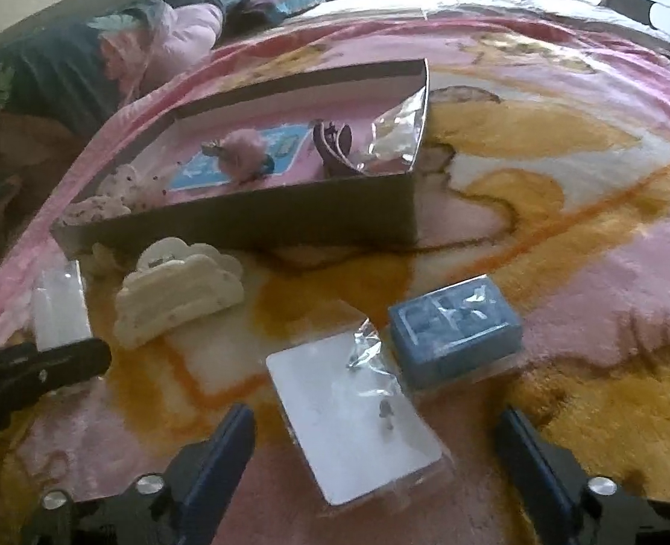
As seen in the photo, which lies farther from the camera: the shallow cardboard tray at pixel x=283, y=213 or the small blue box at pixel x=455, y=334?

The shallow cardboard tray

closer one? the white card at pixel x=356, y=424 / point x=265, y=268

The white card at pixel x=356, y=424

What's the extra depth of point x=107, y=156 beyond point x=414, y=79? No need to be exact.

Approx. 17 centimeters

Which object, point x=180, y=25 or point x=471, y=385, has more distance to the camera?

Point x=180, y=25

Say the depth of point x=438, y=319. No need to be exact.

Approx. 12 centimeters

